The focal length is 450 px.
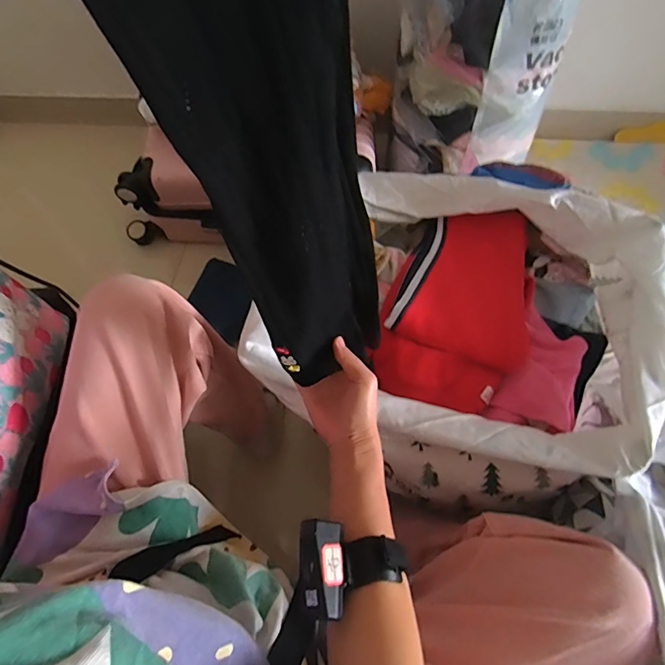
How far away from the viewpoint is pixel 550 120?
1.270 meters

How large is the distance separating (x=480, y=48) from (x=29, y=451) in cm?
90.6

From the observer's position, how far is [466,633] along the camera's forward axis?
39.8cm

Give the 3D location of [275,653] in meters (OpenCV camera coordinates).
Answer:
(-0.050, 0.283, 0.392)

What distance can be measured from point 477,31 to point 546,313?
1.584 feet

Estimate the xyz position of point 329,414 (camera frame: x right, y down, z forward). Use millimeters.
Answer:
(-3, 86, 469)

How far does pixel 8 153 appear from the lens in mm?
1357

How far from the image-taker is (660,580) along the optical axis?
391 millimetres

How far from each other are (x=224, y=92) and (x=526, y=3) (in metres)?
0.718

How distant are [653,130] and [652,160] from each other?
85 mm

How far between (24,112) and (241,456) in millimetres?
1237

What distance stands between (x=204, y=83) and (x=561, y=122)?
136.5cm

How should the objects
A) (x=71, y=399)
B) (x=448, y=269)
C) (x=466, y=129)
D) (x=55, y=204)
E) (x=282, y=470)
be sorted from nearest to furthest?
(x=71, y=399)
(x=448, y=269)
(x=466, y=129)
(x=282, y=470)
(x=55, y=204)

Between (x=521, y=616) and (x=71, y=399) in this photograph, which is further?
(x=71, y=399)

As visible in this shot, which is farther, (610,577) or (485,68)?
(485,68)

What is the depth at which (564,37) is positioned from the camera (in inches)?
30.00

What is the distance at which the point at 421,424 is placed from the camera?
0.523 m

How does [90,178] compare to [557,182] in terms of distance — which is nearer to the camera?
[557,182]

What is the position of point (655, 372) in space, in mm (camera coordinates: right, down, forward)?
(364, 45, 502)

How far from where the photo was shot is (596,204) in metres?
0.658

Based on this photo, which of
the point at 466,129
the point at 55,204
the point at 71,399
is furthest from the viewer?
the point at 55,204

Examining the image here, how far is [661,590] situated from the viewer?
387 mm

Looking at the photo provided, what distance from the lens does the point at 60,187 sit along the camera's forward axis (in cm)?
134.6
